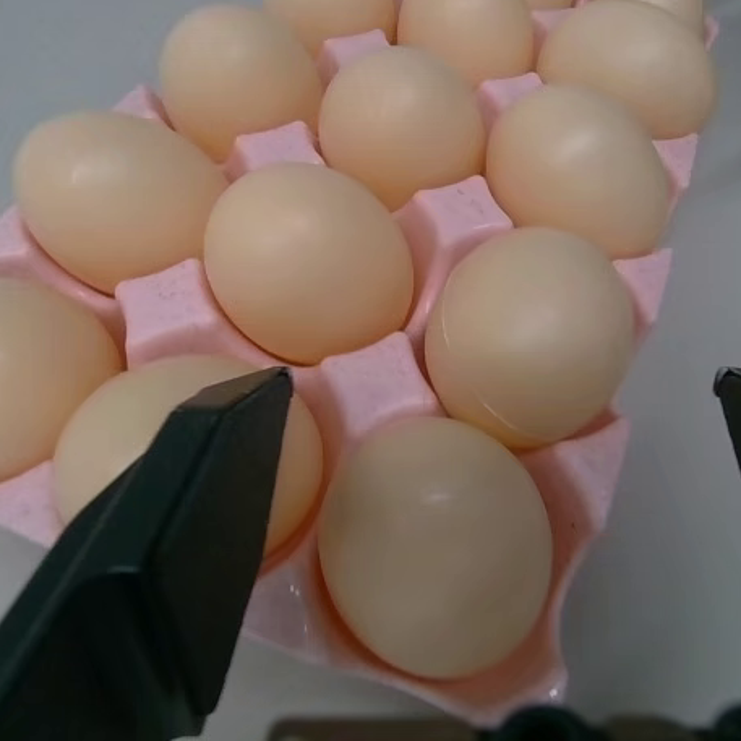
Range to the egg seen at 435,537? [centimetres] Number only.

9.4

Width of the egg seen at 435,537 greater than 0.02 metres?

yes

